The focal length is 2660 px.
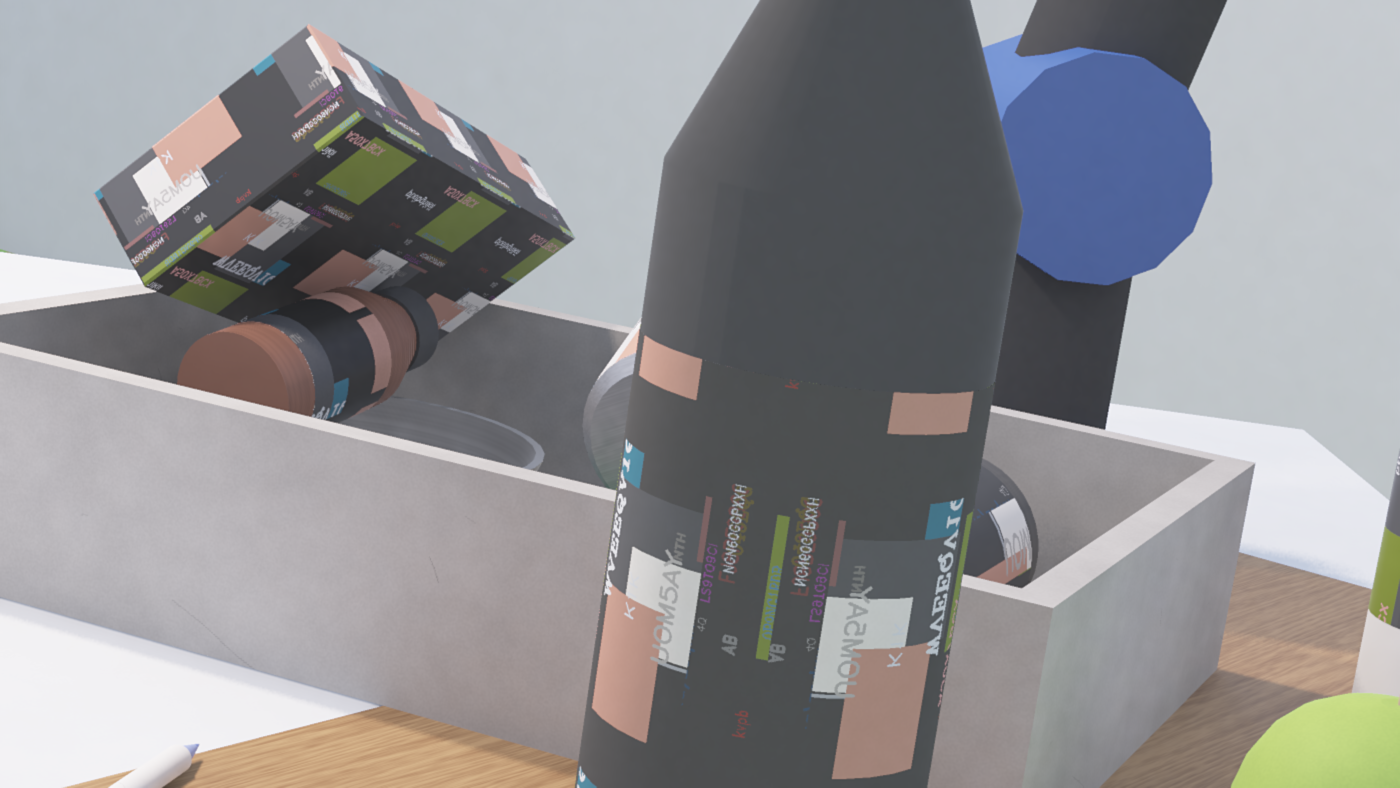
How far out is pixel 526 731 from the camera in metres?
0.75

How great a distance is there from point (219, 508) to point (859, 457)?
303 millimetres

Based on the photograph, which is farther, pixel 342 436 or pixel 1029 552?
pixel 1029 552

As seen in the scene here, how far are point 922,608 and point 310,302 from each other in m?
0.38

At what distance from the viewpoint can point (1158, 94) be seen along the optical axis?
0.99 m

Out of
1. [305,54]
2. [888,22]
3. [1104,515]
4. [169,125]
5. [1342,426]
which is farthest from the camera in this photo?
[169,125]

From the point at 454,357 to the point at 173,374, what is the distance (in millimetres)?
115

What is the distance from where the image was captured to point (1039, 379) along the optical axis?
1.03 metres

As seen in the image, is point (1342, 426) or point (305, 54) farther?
point (1342, 426)

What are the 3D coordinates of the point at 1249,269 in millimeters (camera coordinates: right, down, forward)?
(701, -159, 3392)

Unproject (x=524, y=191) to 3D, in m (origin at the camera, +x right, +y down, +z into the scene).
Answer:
(-0.063, -0.073, 0.960)

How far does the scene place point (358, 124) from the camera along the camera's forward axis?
32.63 inches

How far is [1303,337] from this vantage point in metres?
3.35

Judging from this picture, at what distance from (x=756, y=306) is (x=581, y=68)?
3.66 meters

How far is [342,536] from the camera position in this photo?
2.502 ft

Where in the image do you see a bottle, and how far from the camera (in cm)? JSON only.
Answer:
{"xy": [318, 353], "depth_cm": 85.4}

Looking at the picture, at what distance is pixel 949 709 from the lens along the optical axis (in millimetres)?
696

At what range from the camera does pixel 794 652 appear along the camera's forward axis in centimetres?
53.6
